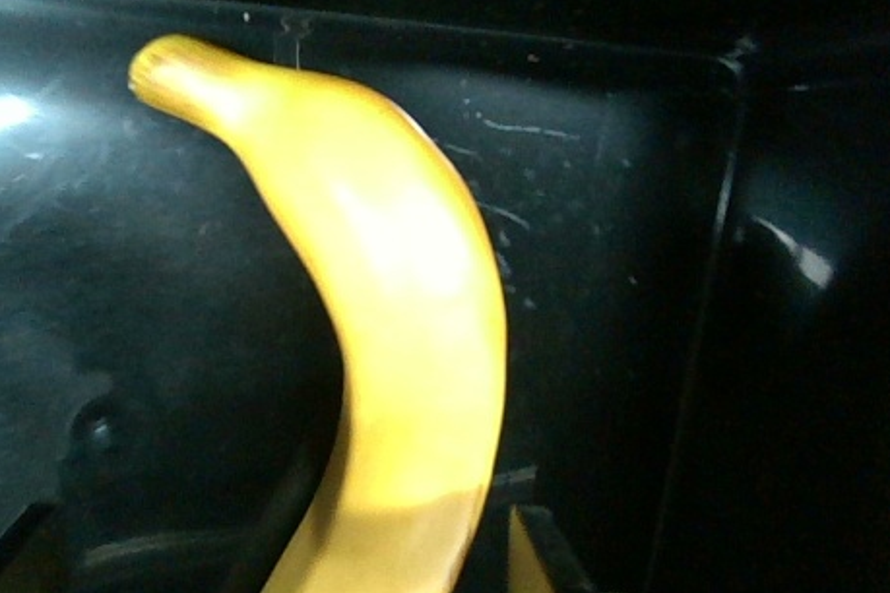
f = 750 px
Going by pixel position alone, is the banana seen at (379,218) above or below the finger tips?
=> The banana seen at (379,218) appears above the finger tips in the picture.
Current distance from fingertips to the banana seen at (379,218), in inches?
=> About 3.0 inches from the banana seen at (379,218).
